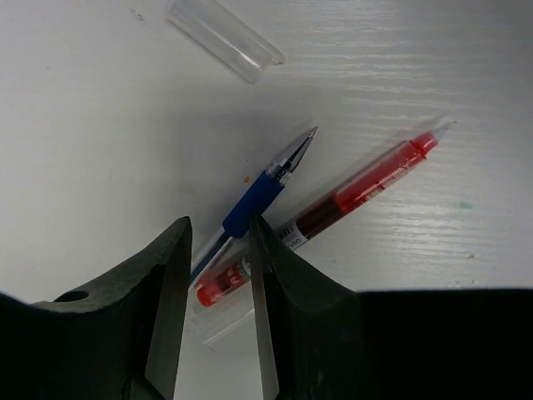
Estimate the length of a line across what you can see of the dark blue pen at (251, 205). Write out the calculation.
Physical size ≈ 1.0 cm
Edges: (242, 197), (261, 213)
Apparent size = sqrt((261 - 242)^2 + (213 - 197)^2) = 25 px
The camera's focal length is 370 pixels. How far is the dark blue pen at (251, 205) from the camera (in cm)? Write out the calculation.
Distance from the camera = focal length * physical size / apparent size = 370 * 1.0 / 25 = 14.8 cm
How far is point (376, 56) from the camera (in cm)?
12.4
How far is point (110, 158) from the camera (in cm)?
16.0
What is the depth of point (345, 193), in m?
0.140
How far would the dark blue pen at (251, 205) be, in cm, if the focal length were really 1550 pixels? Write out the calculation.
Distance from the camera = focal length * physical size / apparent size = 1550 * 1.0 / 25 = 62.0 cm
